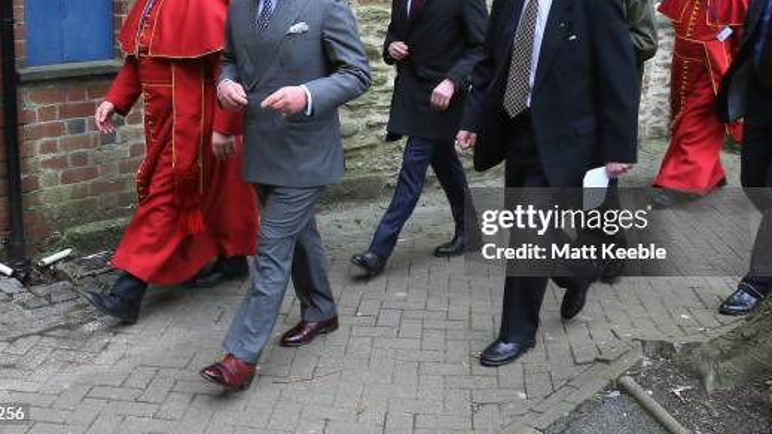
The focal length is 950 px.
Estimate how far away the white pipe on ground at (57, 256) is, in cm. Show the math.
Edge pixels: (37, 264), (73, 251)
Actual span ≈ 21.3 cm
Span in pixels = √((73 - 37)² + (264 - 251)²) = 38 px
Depth = focal length · actual span / span in pixels = 950 · 21.3 / 38 = 532.5 cm
